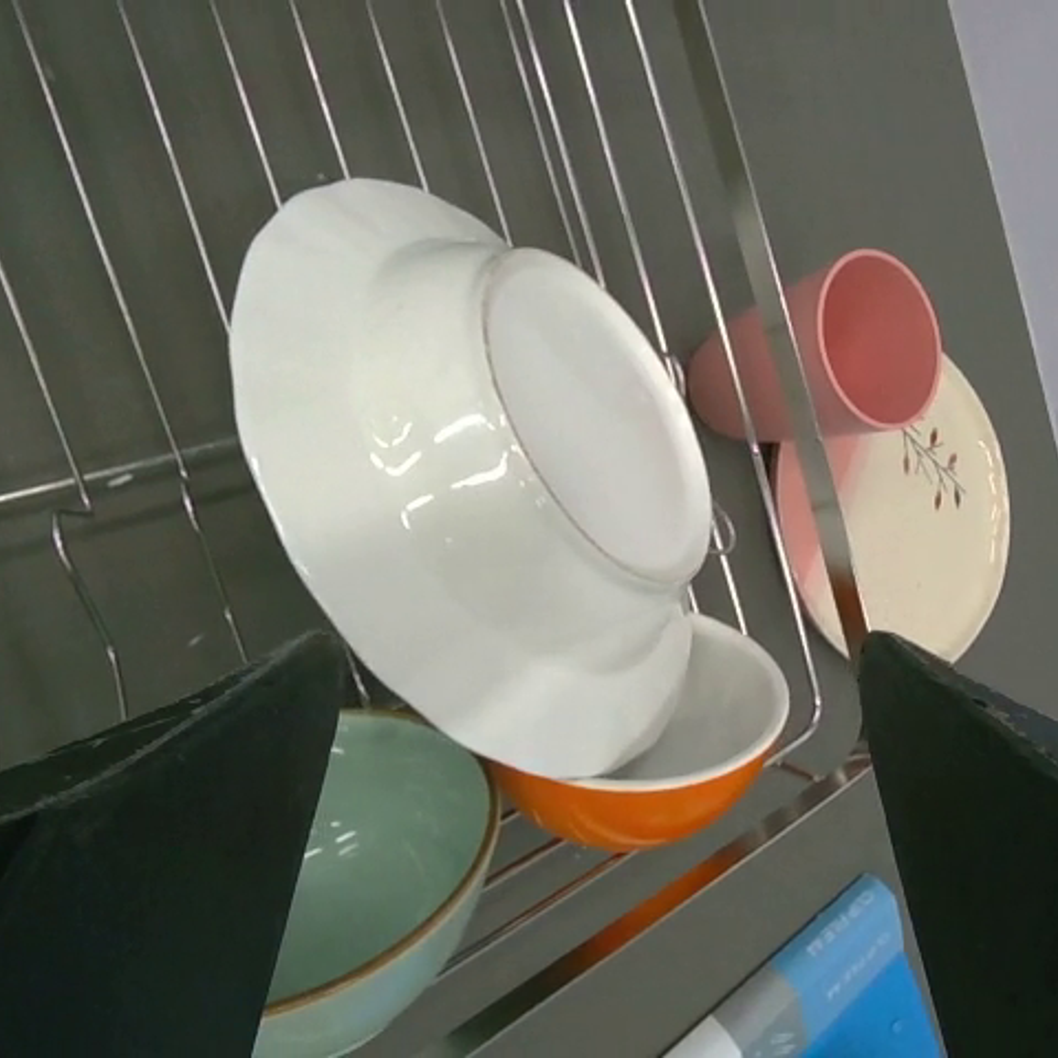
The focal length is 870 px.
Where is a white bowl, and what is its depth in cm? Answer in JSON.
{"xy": [472, 450], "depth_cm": 22.7}
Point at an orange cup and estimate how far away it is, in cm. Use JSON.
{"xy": [688, 781], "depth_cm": 26.0}
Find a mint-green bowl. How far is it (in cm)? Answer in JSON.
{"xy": [404, 838], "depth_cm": 25.4}
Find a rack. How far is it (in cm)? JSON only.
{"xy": [408, 87], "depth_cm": 36.7}
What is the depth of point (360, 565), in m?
0.212
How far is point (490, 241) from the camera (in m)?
0.310
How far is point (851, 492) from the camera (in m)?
0.499
